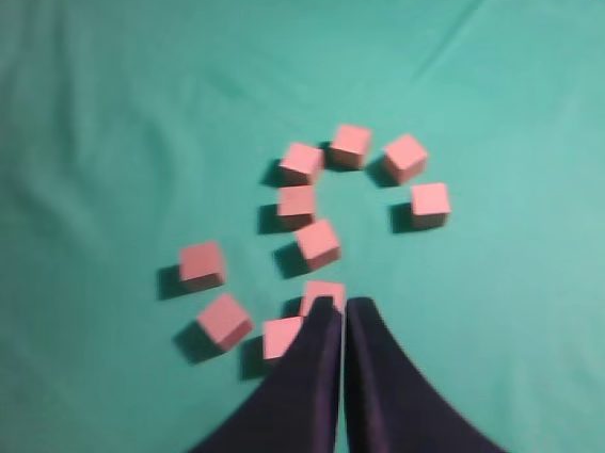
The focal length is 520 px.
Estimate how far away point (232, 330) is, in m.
0.419
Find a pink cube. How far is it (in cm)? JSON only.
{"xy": [224, 320], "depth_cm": 42.4}
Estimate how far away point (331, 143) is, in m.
0.543
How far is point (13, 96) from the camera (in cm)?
61.6
